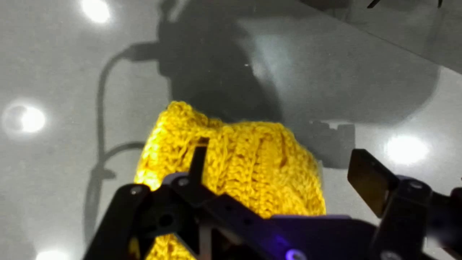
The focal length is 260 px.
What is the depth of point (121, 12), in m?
0.240
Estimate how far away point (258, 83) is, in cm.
23.5
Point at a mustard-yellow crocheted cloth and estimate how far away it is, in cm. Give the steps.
Location: (260, 168)
Opposite edges: (147, 139), (320, 182)
Apparent size = √((320 − 147)² + (182 − 139)²) = 178 px
Physical size ≈ 12.8 cm
Depth = focal length × physical size / apparent size = 260 × 12.8 / 178 = 18.7 cm
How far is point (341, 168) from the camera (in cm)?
23.0
